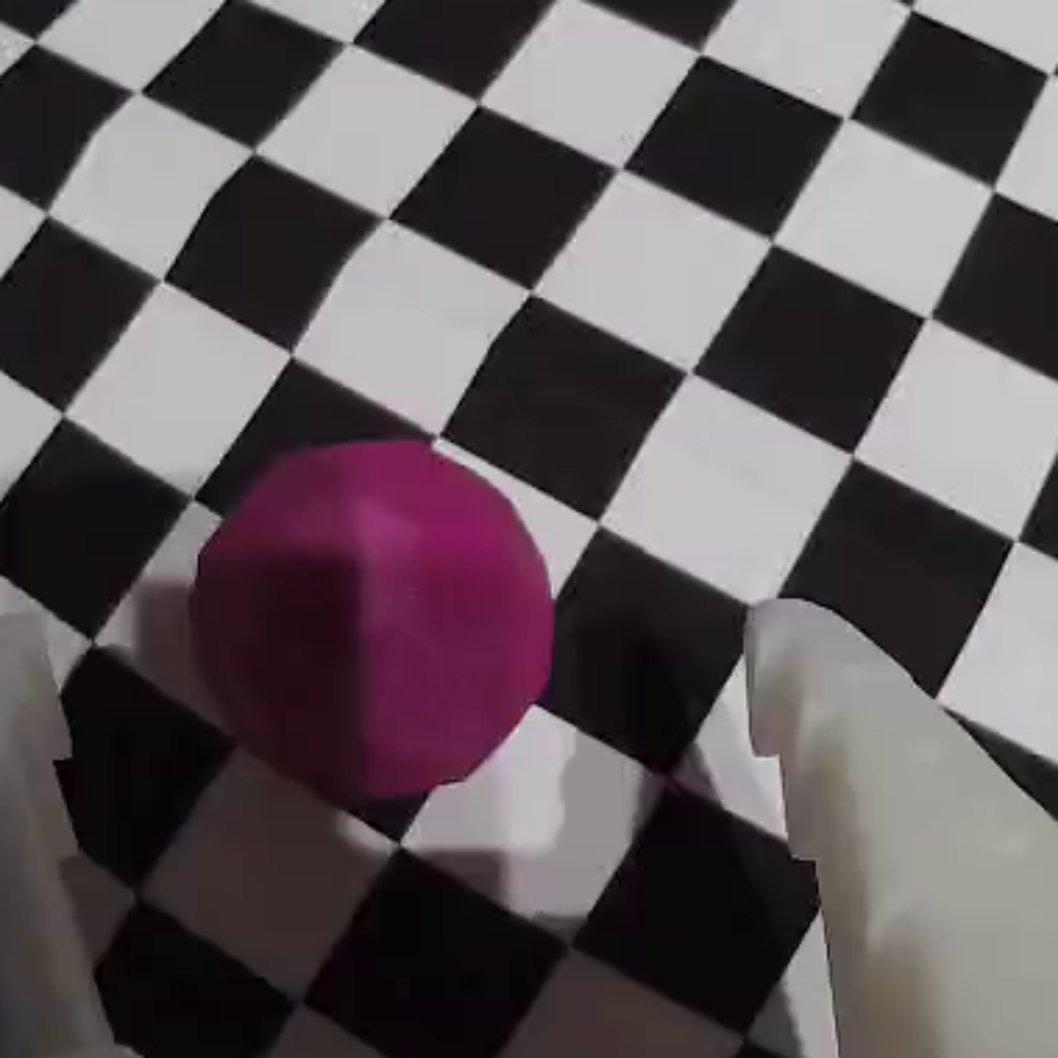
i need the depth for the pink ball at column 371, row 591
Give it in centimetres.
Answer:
Around 12.8 centimetres
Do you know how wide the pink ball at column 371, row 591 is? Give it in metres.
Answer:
Around 0.031 metres
